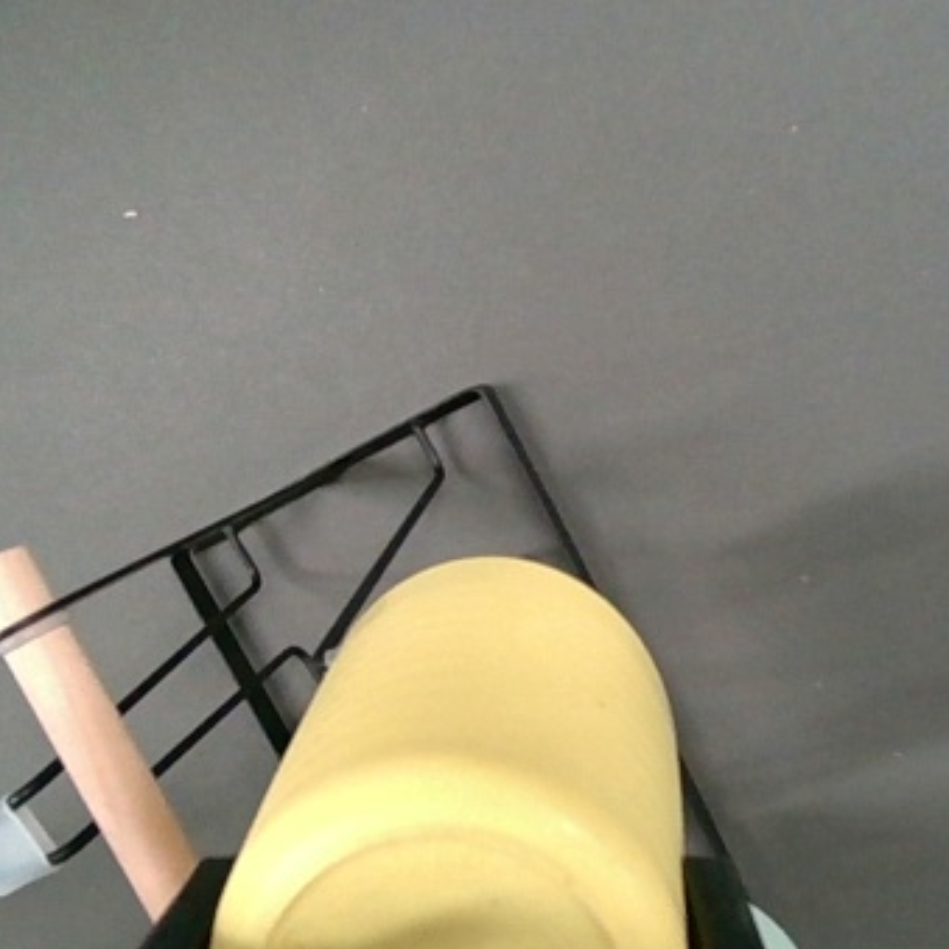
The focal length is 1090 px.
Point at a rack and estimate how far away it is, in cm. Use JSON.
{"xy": [314, 524], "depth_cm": 38.3}
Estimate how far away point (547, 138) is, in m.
0.340
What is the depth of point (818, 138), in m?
0.326
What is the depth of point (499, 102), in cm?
34.1
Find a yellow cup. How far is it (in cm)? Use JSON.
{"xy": [466, 793], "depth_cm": 12.3}
